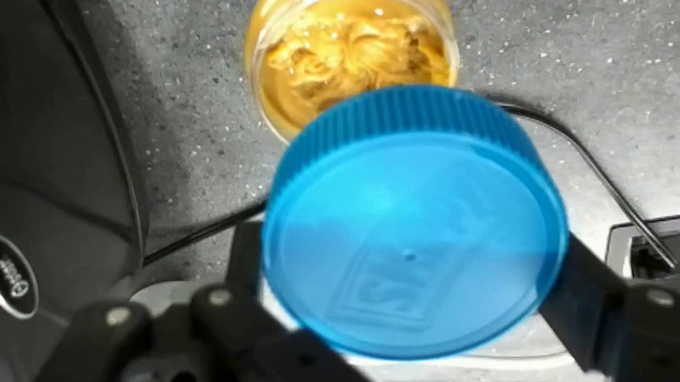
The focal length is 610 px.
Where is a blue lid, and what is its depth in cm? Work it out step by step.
Location: (415, 226)
Edges: (265, 222), (567, 222)
Size in pixels = 567 − 265 = 302 px
True size ≈ 6.9 cm
Distance from the camera = focal length × true size / size in pixels = 610 × 6.9 / 302 = 13.9 cm
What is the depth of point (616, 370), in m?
0.091
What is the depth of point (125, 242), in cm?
34.3
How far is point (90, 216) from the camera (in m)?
0.301
